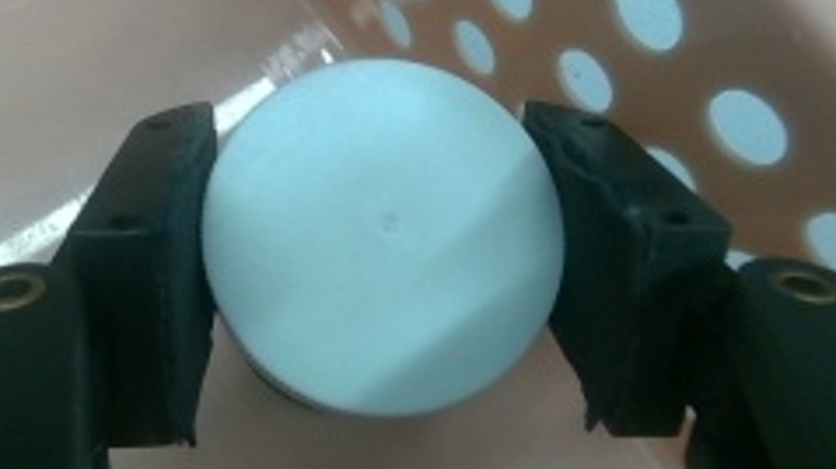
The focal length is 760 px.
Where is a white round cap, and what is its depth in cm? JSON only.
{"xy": [386, 246], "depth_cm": 8.4}
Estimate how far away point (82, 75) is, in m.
0.14
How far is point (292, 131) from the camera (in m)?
0.09
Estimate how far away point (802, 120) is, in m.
0.07
